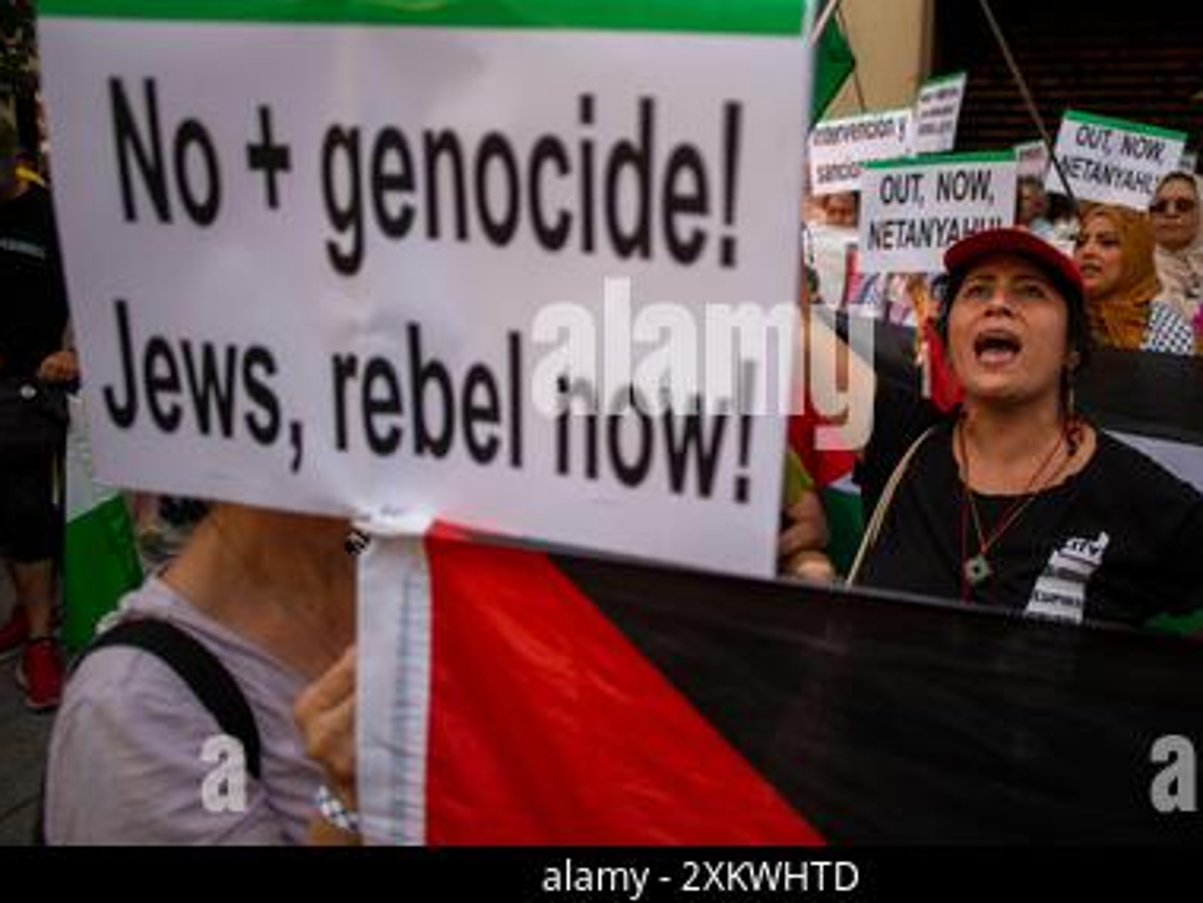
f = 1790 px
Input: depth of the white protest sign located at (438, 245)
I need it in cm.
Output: ~98.3 centimeters
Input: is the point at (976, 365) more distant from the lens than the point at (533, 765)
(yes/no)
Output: Yes
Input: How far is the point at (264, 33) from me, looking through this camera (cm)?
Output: ~97.8 centimeters
